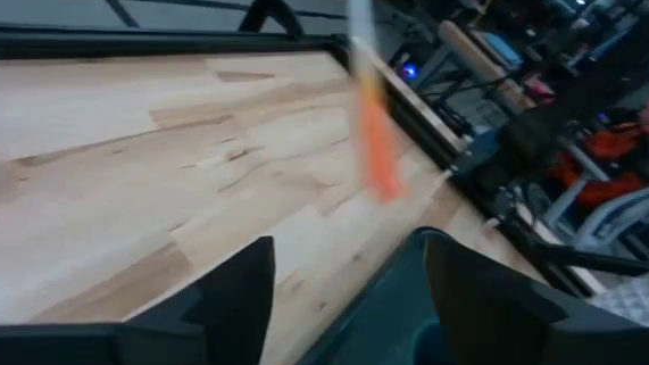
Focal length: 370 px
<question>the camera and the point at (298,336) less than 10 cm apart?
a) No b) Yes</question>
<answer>a</answer>
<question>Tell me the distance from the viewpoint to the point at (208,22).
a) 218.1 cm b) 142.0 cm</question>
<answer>a</answer>
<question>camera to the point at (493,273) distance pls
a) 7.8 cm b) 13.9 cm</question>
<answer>a</answer>
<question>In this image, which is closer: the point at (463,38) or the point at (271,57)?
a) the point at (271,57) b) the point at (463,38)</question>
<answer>a</answer>
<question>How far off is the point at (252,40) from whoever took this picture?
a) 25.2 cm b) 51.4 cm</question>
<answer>b</answer>
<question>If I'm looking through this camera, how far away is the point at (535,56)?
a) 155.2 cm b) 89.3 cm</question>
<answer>a</answer>
